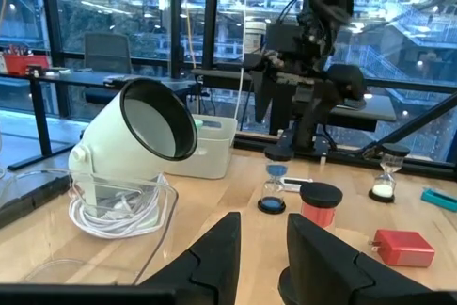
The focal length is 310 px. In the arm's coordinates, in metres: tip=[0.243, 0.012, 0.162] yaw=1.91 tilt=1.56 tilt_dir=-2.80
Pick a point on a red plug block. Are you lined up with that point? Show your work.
Red plug block: at (405, 249)
Where the gripper would land if lowered vertically: below the picture
Error right in the picture: about 0.215 m
Error up in the picture: about 0.222 m
Picture right, in the arm's axes = (cos(yaw), sin(yaw)) = (cos(1.91), sin(1.91)) = (-0.333, 0.943)
Picture up, in the arm's axes = (-sin(yaw), cos(yaw)) = (-0.943, -0.333)
Move = error right * picture right + error up * picture up = 0.215 * (-0.333, 0.943) + 0.222 * (-0.943, -0.333) = (-0.281, 0.129) m
New position = tip + move = (0.243, 0.012) + (-0.281, 0.129) = (-0.038, 0.141) m
Length of the move = sqrt((-0.281)^2 + 0.129^2) = 0.309 m
Lined up (within 0.02 m)? 0.309 >= 0.02, so no
